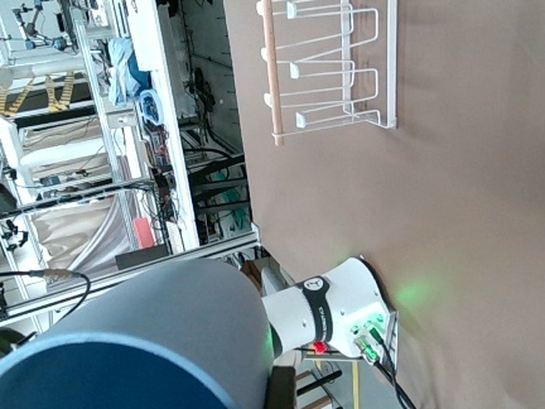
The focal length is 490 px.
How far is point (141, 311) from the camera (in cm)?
13.0
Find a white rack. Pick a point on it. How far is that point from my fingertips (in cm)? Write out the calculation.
Where the fingertips would meet: pixel (266, 392), depth ≈ 16.4 cm
White rack: pixel (341, 70), depth ≈ 89.9 cm
Forward = object depth - fingertip depth = 89.9 - 16.4 = 73.5 cm
Right of the fingertips ≈ 9.0 cm
Down from the fingertips ≈ -32.5 cm
Total distance = sqrt(forward^2 + right^2 + down^2) = sqrt(73.5^2 + 9.0^2 + (-32.5)^2) = 80.9 cm
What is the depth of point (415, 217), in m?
0.824
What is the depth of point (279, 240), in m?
1.507
